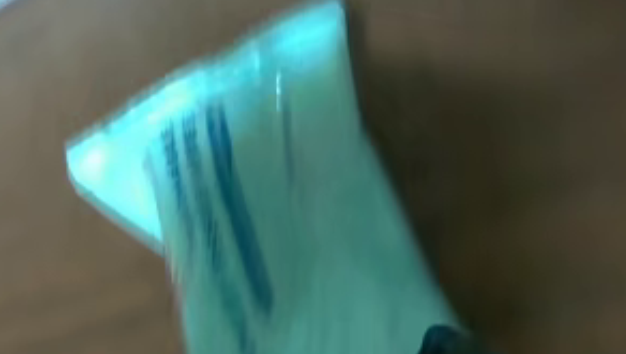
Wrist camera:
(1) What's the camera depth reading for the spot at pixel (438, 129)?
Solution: 0.186 m
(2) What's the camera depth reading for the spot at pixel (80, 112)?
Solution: 0.222 m
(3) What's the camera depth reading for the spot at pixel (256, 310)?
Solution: 0.150 m
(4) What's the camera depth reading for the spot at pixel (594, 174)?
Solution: 0.173 m
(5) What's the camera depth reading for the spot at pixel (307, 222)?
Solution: 0.159 m
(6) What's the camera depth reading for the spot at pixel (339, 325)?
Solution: 0.148 m
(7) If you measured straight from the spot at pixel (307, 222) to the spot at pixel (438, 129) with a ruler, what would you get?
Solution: 0.048 m
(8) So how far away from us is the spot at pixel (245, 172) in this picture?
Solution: 0.162 m
